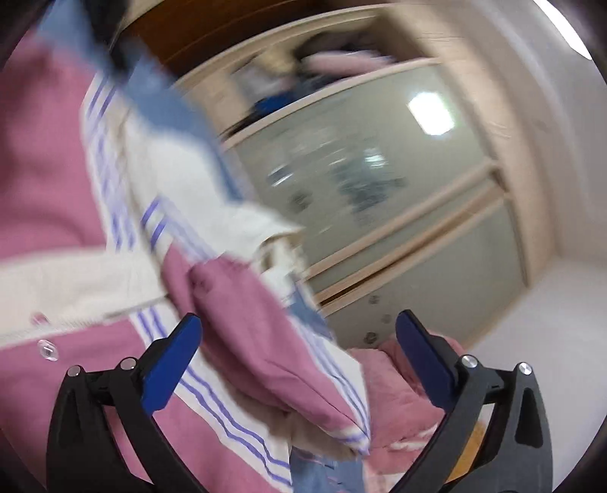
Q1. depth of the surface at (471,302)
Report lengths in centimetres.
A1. About 116.6 centimetres.

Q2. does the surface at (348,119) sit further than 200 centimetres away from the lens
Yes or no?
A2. no

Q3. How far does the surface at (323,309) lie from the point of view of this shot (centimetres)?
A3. Its depth is about 120.9 centimetres.

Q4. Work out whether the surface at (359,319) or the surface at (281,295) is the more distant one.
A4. The farther one is the surface at (359,319).

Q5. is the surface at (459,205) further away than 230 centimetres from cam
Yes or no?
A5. no

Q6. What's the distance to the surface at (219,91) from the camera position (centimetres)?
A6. Roughly 111.5 centimetres.

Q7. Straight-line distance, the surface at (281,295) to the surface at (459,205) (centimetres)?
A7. About 121.5 centimetres apart.

